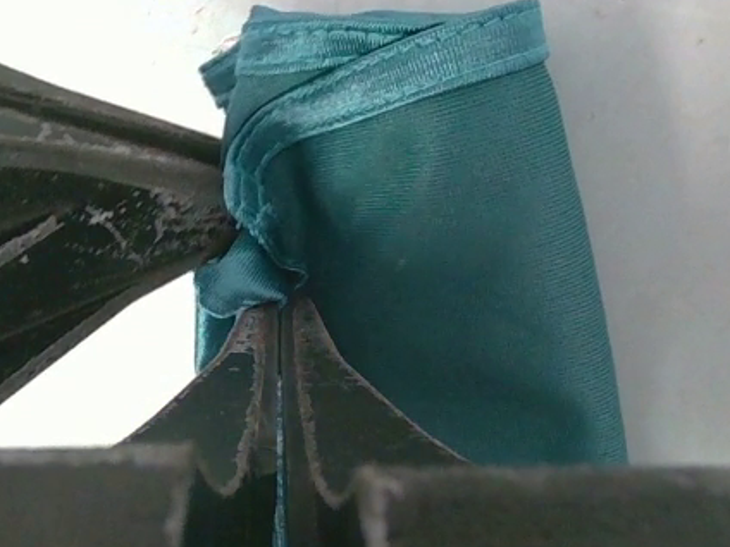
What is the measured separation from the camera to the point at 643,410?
126 millimetres

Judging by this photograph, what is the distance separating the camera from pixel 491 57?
4.49 inches

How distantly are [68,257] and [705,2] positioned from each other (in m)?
0.105

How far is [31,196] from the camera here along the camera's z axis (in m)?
0.107

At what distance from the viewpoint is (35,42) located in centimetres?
20.9

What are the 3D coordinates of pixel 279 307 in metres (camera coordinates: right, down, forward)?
(-0.016, 0.006, 0.136)

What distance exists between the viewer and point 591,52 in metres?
0.121

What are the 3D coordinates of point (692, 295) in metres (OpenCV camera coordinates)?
(0.049, 0.003, 0.119)

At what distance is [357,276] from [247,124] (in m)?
0.034

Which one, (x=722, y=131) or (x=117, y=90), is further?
(x=117, y=90)

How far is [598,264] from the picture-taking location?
0.126 meters

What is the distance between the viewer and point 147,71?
183 mm

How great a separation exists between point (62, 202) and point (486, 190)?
0.219 feet

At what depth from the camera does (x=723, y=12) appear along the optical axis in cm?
11.0

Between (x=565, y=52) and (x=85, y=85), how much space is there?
13.5cm

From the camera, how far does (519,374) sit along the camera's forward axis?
126mm

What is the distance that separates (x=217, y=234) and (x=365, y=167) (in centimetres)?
2.9

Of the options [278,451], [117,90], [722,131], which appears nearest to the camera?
[278,451]

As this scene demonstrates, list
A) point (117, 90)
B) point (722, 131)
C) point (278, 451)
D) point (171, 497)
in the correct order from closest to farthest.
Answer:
point (171, 497), point (278, 451), point (722, 131), point (117, 90)

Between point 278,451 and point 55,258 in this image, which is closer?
point 278,451

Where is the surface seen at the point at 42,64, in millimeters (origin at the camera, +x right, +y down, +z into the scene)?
(-96, -62, 209)

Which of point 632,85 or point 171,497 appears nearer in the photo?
point 171,497

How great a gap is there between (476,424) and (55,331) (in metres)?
0.073
